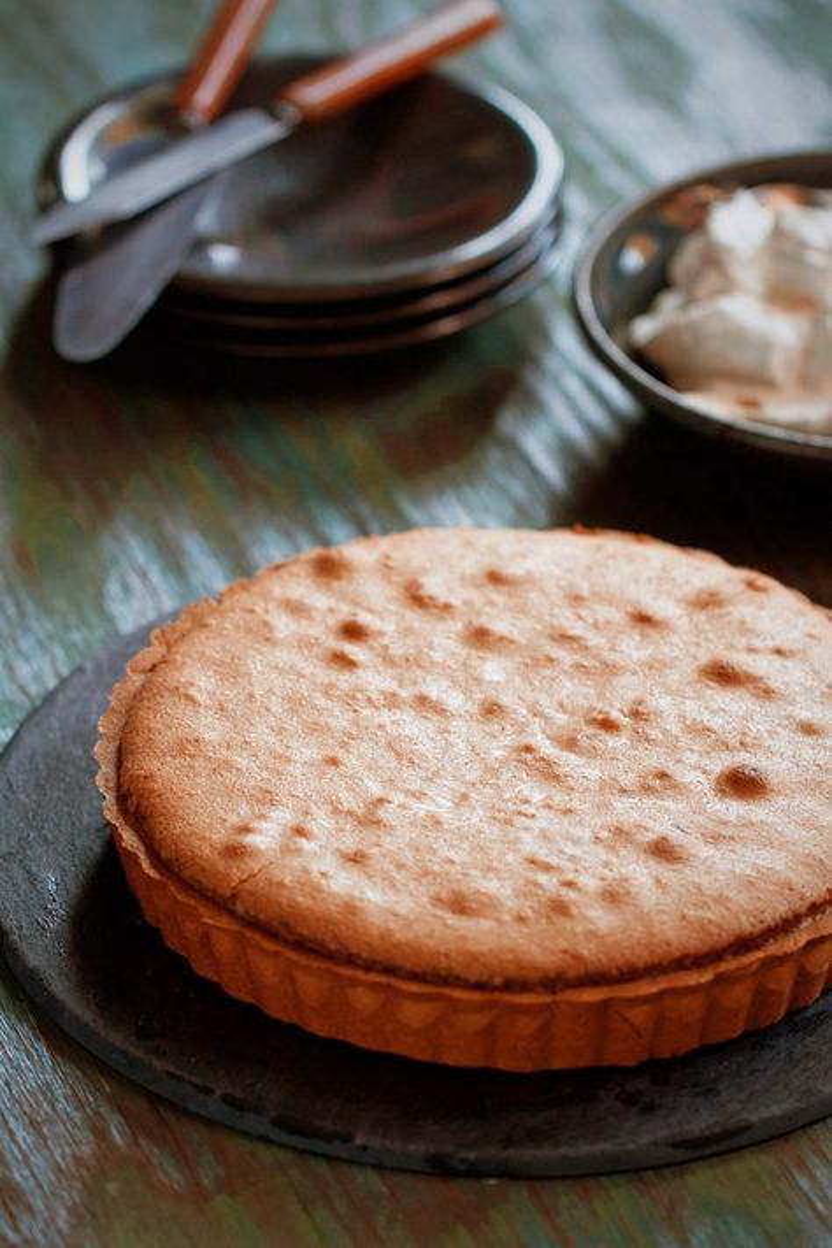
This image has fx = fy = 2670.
<question>Edge to edge, how wide is the knife blade at pixel x=123, y=276?
(A) 4.3 cm
(B) 2.7 cm
(C) 6.8 cm
(D) 10.8 cm</question>
<answer>(B) 2.7 cm</answer>
